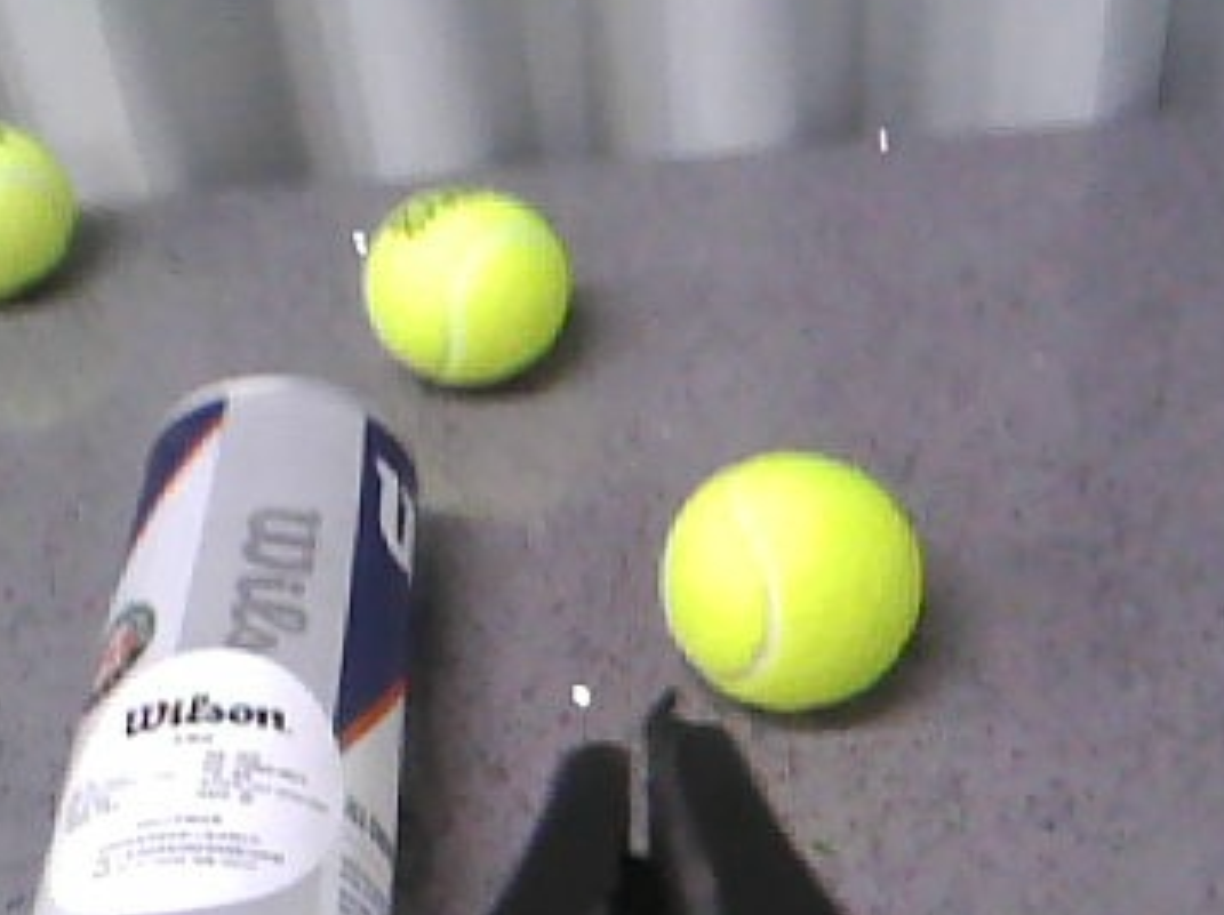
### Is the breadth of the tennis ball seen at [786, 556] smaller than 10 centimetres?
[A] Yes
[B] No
A

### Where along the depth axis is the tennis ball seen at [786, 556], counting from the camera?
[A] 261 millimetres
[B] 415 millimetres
B

